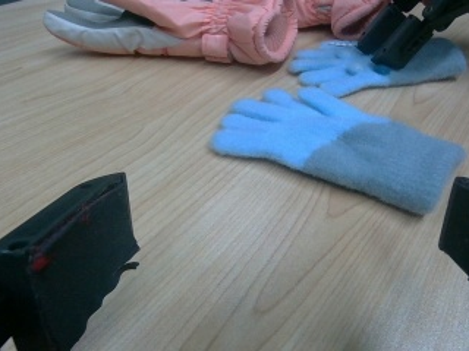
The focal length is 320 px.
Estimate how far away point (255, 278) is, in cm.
13.2
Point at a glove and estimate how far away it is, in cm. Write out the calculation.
Pixel: (352, 148)
Edges: (230, 109), (449, 176)
Span in the image = √((449 - 230)² + (176 - 109)²) = 229 px
Actual span ≈ 13.2 cm
Depth = focal length · actual span / span in the image = 320 · 13.2 / 229 = 18.4 cm
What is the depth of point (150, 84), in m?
0.247
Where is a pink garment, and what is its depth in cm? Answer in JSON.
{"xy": [242, 31], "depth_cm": 23.1}
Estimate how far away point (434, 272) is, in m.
0.134
